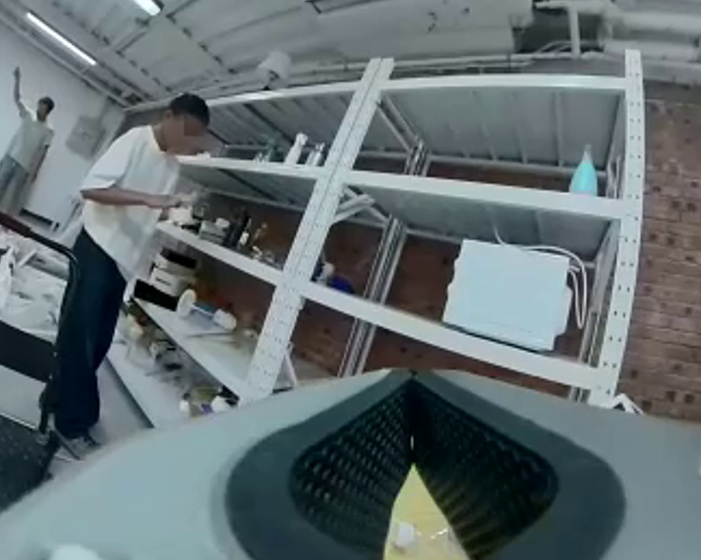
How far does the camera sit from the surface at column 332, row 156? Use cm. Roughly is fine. 116 cm
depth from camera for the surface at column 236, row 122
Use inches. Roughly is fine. 79 in
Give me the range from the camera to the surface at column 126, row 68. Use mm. 3678 mm
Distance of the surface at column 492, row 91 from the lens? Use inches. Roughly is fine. 36 in
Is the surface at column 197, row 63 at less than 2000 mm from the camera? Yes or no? No
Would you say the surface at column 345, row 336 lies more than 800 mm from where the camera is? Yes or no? Yes
